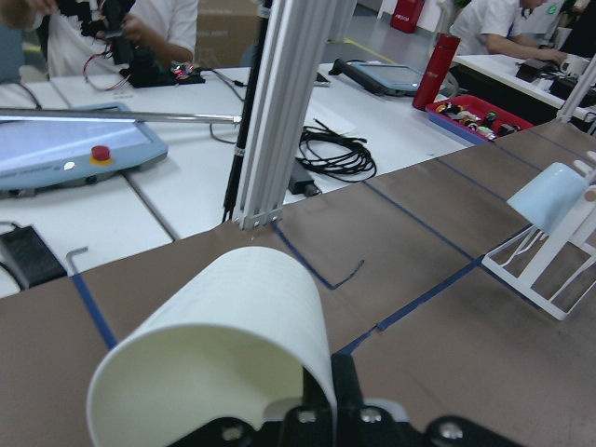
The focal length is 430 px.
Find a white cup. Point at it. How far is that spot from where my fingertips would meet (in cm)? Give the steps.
Where the fingertips would meet: at (333, 380), depth: about 16.0 cm
White cup: at (226, 348), depth: about 19.8 cm
Forward = object depth - fingertip depth = 19.8 - 16.0 = 3.8 cm
Right of the fingertips: about -4.6 cm
Down from the fingertips: about -0.1 cm
Straight-line distance = sqrt(forward^2 + right^2 + down^2) = sqrt(3.8^2 + (-4.6)^2 + (-0.1)^2) = 6.0 cm
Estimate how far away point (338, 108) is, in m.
1.22
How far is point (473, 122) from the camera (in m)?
1.26
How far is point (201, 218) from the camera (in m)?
0.71
